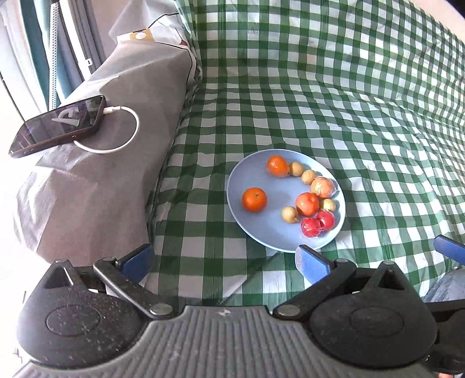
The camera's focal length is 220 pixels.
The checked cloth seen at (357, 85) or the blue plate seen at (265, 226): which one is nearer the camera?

The blue plate.

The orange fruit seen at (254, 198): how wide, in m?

Probably around 0.038 m.

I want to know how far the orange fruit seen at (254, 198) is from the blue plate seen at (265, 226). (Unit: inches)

Roughly 1.8 in.

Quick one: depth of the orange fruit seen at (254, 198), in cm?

Approximately 31.7 cm.

